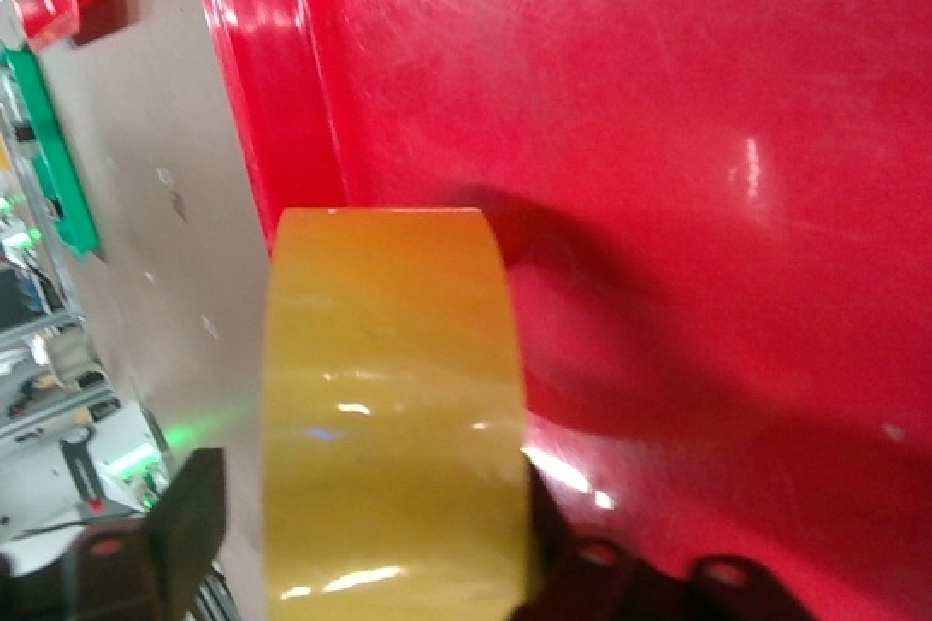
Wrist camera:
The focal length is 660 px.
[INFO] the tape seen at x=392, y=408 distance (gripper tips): 5.1 centimeters
